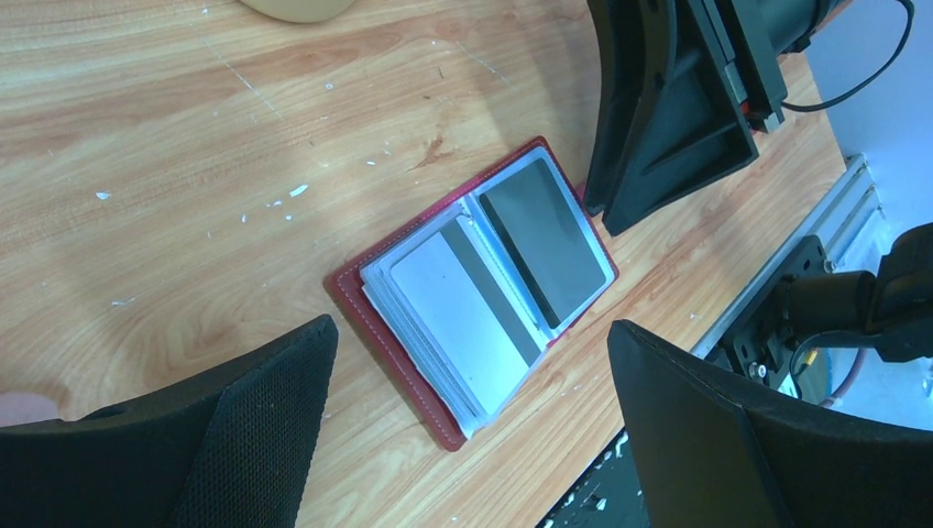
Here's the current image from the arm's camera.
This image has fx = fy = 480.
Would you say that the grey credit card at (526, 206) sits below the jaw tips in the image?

No

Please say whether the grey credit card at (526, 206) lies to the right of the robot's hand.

Yes

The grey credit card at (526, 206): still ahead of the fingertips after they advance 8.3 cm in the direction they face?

Yes

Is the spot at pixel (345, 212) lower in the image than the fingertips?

No

